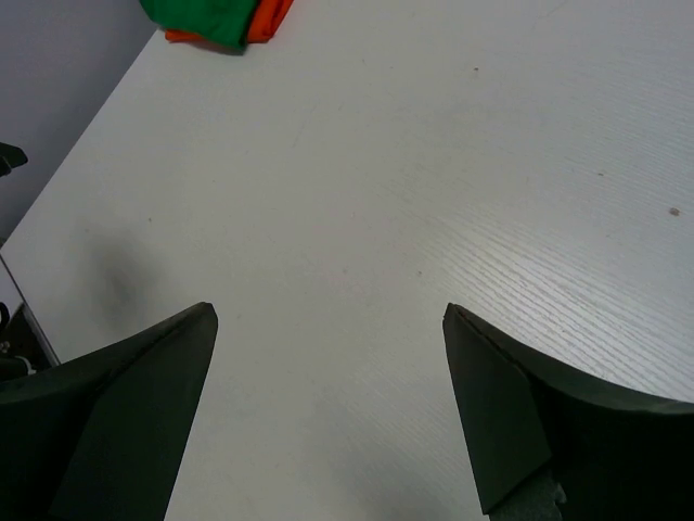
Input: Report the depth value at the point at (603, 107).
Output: ~337 millimetres
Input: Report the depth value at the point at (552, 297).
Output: ~314 millimetres
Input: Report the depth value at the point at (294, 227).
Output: ~431 millimetres
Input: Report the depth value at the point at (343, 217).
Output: ~410 millimetres
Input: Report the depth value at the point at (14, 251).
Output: ~639 millimetres
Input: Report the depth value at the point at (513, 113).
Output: ~368 millimetres
